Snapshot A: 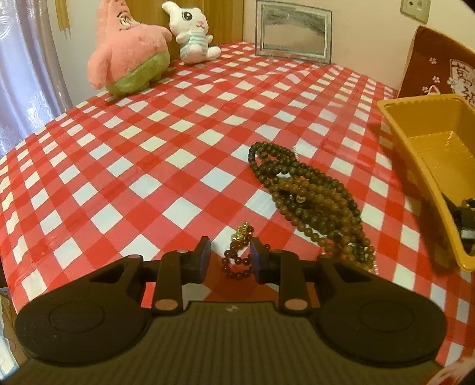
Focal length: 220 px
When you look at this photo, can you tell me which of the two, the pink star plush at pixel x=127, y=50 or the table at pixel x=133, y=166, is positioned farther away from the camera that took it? the pink star plush
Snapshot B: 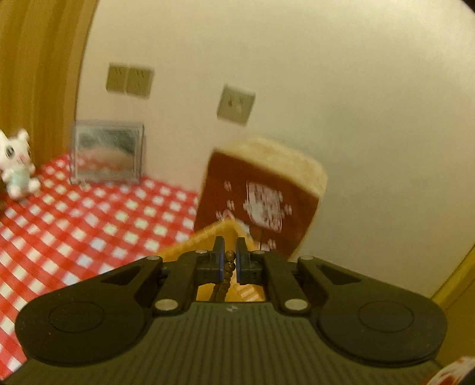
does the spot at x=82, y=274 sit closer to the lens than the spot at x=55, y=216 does yep
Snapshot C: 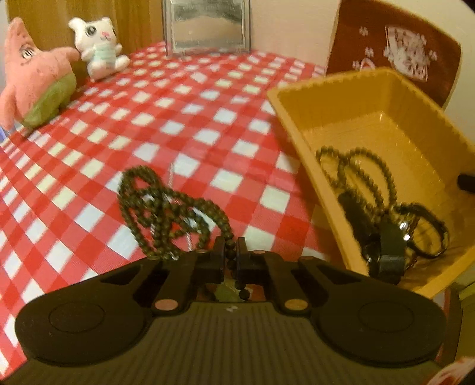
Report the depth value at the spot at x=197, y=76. approx. 40.3 cm
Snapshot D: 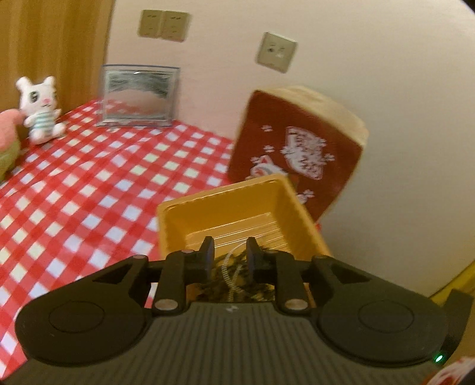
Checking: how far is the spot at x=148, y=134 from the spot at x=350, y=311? approx. 60.1 cm
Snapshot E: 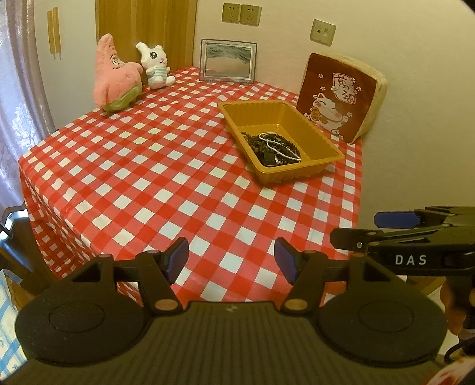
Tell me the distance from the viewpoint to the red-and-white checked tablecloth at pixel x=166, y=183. approx. 40.9 cm
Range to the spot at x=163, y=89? approx. 72.4 cm
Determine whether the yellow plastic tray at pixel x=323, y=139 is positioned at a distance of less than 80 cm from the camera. yep
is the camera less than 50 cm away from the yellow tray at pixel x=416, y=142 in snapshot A yep
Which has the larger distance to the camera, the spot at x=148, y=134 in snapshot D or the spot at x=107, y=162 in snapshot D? the spot at x=148, y=134 in snapshot D
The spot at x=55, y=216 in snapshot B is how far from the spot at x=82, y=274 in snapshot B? approx. 19.3 cm
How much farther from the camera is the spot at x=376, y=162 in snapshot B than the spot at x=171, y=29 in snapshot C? 11.5 cm
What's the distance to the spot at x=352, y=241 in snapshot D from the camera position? approx. 73.6 cm
